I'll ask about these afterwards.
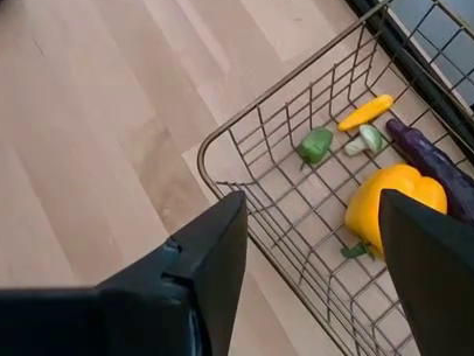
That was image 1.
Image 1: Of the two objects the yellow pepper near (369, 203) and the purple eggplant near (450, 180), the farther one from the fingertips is the purple eggplant.
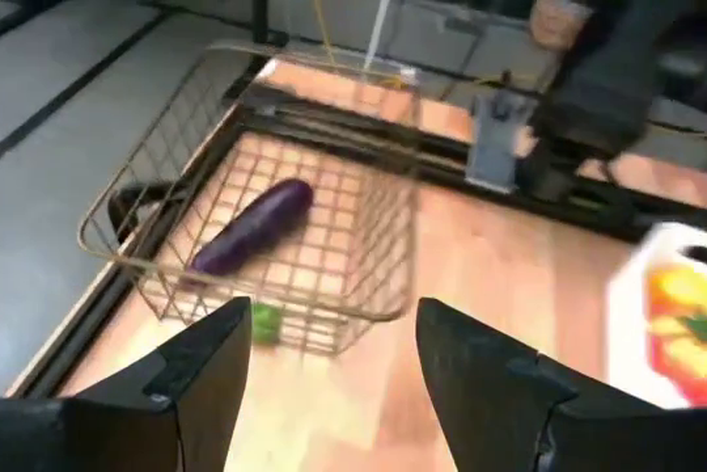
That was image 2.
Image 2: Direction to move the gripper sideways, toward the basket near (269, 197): left.
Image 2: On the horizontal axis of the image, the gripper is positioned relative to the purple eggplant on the right.
